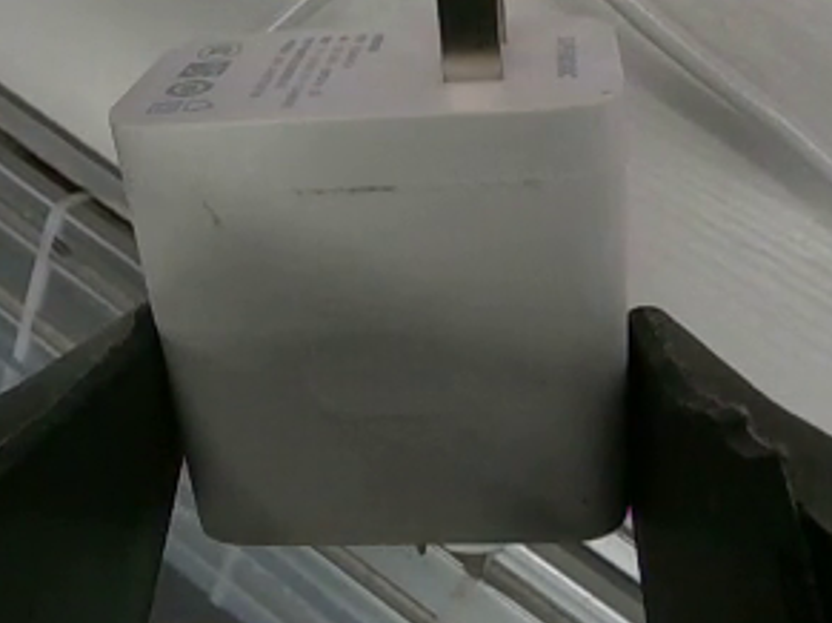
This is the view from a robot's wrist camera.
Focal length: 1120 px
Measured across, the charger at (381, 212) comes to 51 millimeters.
